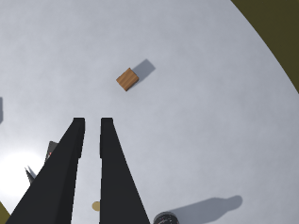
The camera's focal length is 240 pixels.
Looking through the camera, the coin near (96, 206) is about 49.3 centimetres away.
In the real scene, the block near (127, 79) and the coin near (96, 206) are separated by 28.8 centimetres, point to point.
Pixel (56, 48) has a depth from the camera of 48.4 centimetres.
A string stretched from pixel (57, 105) to pixel (122, 64) would measure 16.8 centimetres.
From the lens, pixel (122, 29) is about 49.3 centimetres away.
Pixel (256, 40) and pixel (209, 9) are 13.3 centimetres apart.
